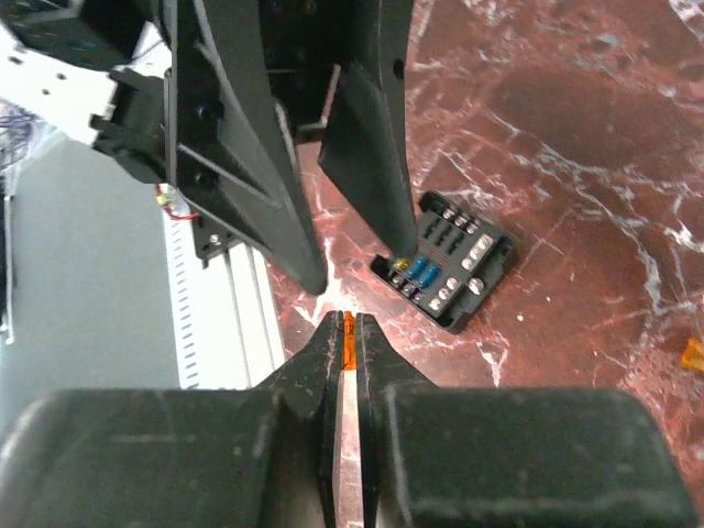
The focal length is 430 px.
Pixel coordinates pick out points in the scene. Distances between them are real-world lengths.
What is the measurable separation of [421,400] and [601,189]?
352 millimetres

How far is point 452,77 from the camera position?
1.360ft

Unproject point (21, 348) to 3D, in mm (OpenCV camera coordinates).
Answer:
(-468, 113, 600)

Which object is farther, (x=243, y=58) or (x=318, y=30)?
(x=318, y=30)

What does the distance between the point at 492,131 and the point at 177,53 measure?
30.4cm

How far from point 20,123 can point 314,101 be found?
86.7 cm

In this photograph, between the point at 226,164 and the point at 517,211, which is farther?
the point at 517,211

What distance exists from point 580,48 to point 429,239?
0.694 feet

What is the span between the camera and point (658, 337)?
28.3cm

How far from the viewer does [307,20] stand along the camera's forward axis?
16.6 cm

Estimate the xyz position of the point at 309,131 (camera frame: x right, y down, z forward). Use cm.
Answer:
(-2.1, -6.4, 20.2)

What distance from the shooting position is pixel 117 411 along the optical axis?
0.105 ft

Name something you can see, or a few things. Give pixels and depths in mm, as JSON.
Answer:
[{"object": "small orange fuse", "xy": [349, 333], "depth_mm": 124}]

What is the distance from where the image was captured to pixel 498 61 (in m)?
0.40

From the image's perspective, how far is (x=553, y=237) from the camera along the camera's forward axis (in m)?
0.33

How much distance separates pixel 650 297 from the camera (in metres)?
0.29

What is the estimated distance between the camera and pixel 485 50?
40.7 centimetres

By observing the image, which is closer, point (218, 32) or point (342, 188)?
point (218, 32)
